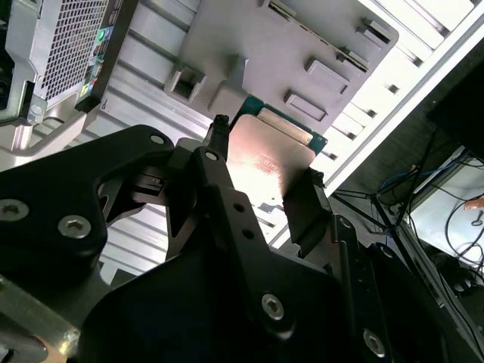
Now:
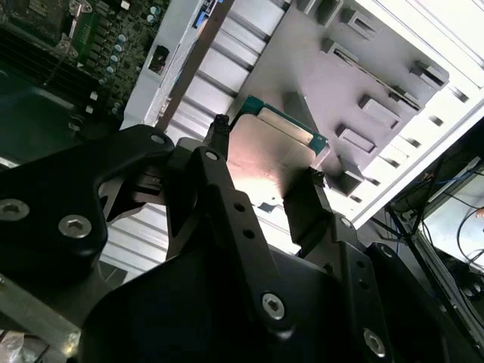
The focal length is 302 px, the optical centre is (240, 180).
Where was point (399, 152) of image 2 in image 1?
[354, 122]
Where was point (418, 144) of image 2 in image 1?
[374, 114]
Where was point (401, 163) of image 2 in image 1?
[357, 135]
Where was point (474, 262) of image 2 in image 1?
[463, 256]
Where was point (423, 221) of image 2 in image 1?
[409, 214]
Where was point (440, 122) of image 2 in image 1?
[396, 89]
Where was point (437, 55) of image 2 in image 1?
[382, 10]
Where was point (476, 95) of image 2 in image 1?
[430, 58]
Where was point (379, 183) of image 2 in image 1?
[336, 157]
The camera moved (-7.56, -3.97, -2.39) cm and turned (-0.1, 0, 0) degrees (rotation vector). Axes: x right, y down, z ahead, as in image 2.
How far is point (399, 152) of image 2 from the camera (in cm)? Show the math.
In image 1: (354, 122)
Lens distortion: small
Without the rotation = (354, 122) rotated by (0.1, 0, 0) degrees = (354, 121)
Disparity in x = 354 - 399 = -45 px
Pixels from centre = 354 - 240 = 114 px
Depth = (focal length * move right - pixels from centre * move ahead) / disparity = (302 * (-7.56) - 114 * (-2.39)) / (-45) = (-2283.12 - (-272.46)) / (-45) = -2010.66 / (-45) = 44.7 cm
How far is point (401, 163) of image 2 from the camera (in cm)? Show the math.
In image 1: (357, 135)
Lens distortion: small
Without the rotation = (357, 135) rotated by (0.1, 0, 0) degrees = (357, 134)
Disparity in x = 357 - 401 = -44 px
Pixels from centre = 357 - 240 = 117 px
Depth = (focal length * move right - pixels from centre * move ahead) / disparity = (302 * (-7.56) - 117 * (-2.39)) / (-44) = (-2283.12 - (-279.63)) / (-44) = -2003.49 / (-44) = 45.5 cm
